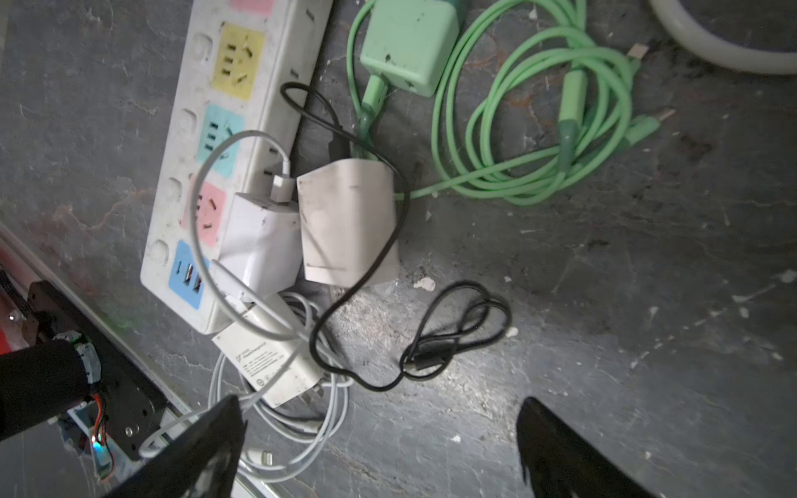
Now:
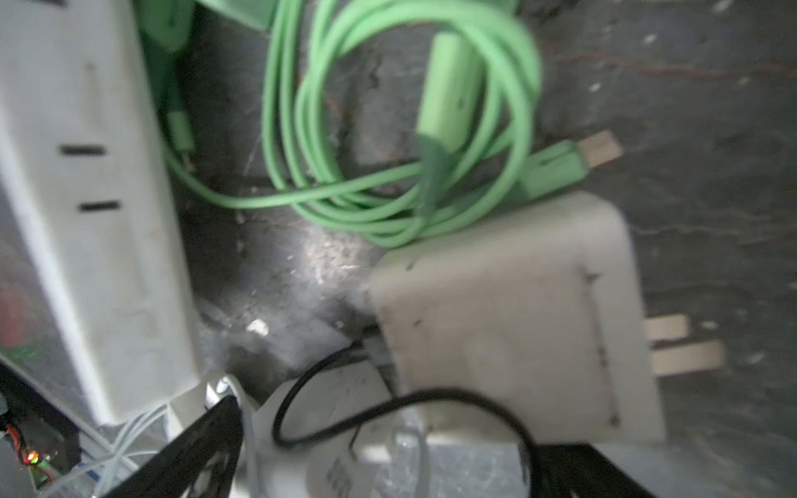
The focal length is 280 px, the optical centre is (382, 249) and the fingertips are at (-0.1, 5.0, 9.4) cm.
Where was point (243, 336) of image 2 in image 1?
[408, 293]
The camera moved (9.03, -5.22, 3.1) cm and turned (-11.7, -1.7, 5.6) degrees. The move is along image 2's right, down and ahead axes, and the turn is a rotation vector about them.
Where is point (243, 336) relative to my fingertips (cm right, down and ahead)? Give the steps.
Same point in image 1: (408, 293)
Lens distortion: small
Corrected for the turn = (408, 293) rotated by (11.7, 1.7, -5.6) degrees = (417, 232)
Parallax in x = 417 - 243 = 174 px
Pixels from centre = 417 - 382 = 35 px
Depth = (focal length * move right - pixels from centre * move ahead) / parallax = (280 * 9.03 - 35 * 3.1) / 174 = (2528.4 - 108.5) / 174 = 2419.9 / 174 = 13.9 cm
Right of the camera ≈ -6.9 cm
Down from the camera ≈ 4.1 cm
Offset = (right, down, depth) - fingertips = (-6.9, 4.1, 13.9) - (-0.1, 5.0, 9.4) = (-6.8, -0.9, 4.5) cm
Between the fingers? no
